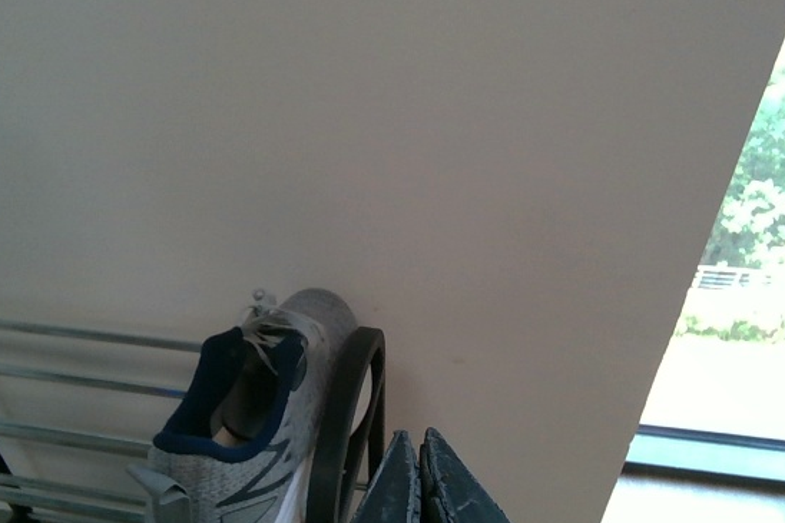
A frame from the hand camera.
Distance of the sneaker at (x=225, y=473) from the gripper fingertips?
Approx. 18 cm.
